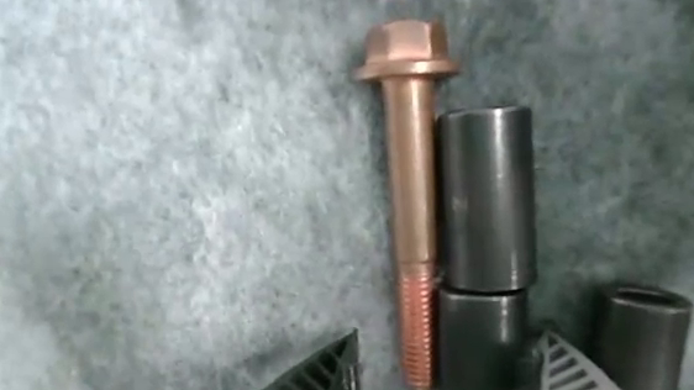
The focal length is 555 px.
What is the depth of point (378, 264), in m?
0.12
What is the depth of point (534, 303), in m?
0.12
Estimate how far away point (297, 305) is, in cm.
12.6
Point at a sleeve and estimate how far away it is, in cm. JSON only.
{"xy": [482, 386], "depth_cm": 10.8}
